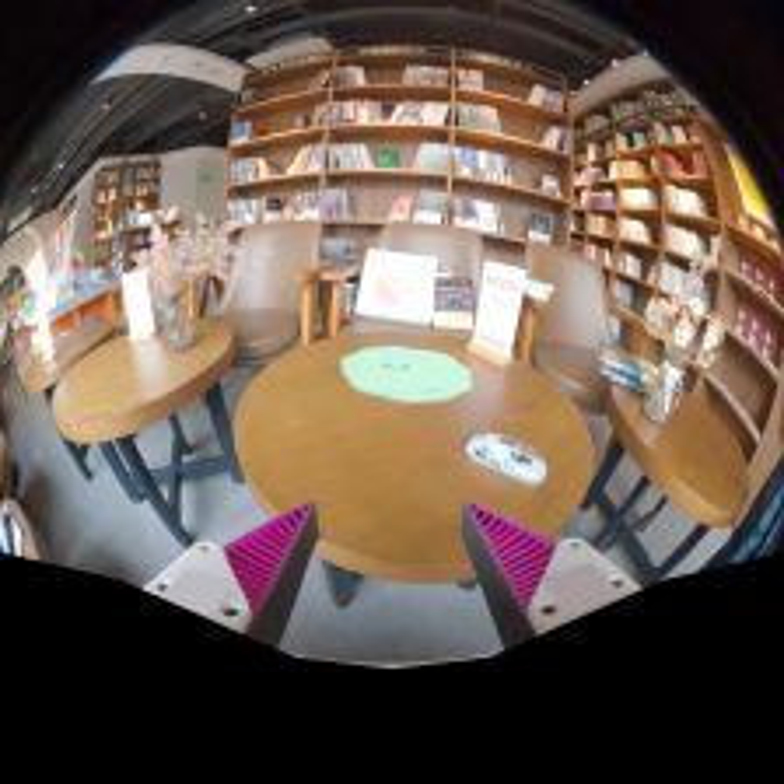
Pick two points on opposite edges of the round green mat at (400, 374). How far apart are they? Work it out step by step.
Actual size ≈ 24.8 cm
Edge pixels: (344, 374), (470, 374)
Size in pixels = 470 − 344 = 126 px
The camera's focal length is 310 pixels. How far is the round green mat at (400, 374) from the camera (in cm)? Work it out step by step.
Distance = focal length × actual size ÷ size in pixels = 310 × 24.8 ÷ 126 = 61.0 cm
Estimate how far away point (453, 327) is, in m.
1.14
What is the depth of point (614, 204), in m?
2.13
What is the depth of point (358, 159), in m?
1.65
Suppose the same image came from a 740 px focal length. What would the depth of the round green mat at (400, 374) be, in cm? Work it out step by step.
Distance = focal length × actual size ÷ size in pixels = 740 × 24.8 ÷ 126 = 145.7 cm
